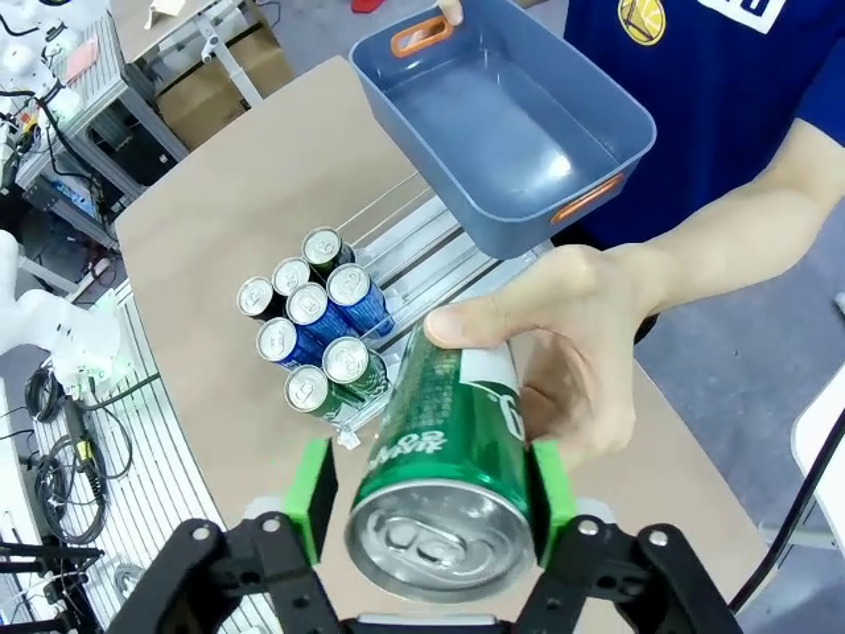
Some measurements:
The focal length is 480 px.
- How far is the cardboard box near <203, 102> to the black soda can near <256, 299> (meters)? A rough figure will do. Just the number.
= 1.59
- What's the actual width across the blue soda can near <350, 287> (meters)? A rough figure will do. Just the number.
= 0.05
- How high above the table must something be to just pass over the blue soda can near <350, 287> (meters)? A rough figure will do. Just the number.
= 0.14
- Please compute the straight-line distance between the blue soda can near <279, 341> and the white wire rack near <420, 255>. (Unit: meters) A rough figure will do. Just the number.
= 0.25
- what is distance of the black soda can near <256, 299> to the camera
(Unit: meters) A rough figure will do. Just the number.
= 0.57
